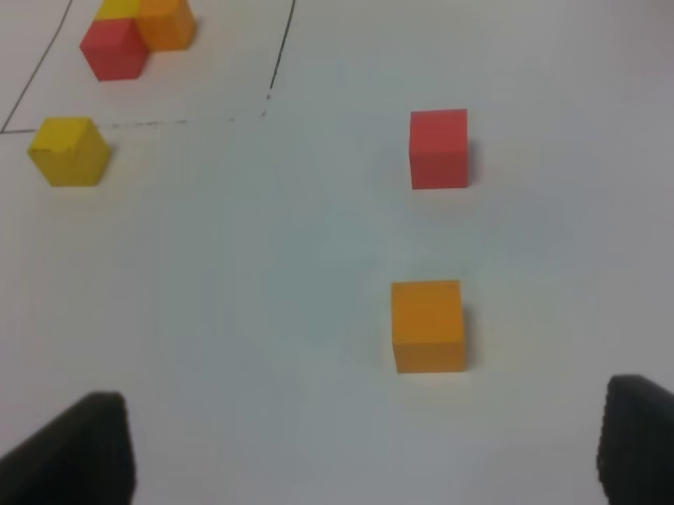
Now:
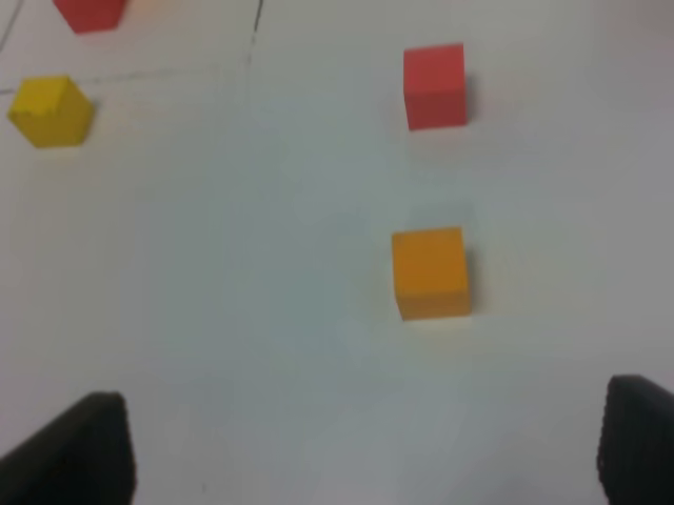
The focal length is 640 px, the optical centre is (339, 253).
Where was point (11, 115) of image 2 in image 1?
[30, 151]
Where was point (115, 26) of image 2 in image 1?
[138, 76]
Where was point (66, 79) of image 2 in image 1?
[88, 121]
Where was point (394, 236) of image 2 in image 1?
[393, 285]
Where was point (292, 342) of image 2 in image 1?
[287, 386]
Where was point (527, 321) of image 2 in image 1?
[520, 378]
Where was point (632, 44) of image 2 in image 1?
[629, 120]
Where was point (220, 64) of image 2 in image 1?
[235, 117]
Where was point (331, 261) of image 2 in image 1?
[330, 308]
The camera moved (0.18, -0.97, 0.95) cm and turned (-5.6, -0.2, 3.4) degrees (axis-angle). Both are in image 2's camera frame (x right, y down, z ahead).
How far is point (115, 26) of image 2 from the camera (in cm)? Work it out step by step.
Match in image 1: (138, 76)
Lens distortion: small
Corrected for the turn = (138, 76) rotated by (5.6, 0.2, -3.4) degrees = (122, 20)
Disparity in x = 122 − 115 = 7 px, too small to triangulate
Estimated depth ≈ 56.4 cm
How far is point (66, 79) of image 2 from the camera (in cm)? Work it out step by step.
Match in image 1: (88, 121)
Lens distortion: small
Corrected for the turn = (88, 121) rotated by (5.6, 0.2, -3.4) degrees = (75, 70)
Disparity in x = 75 − 66 = 9 px, too small to triangulate
Estimated depth ≈ 47.7 cm
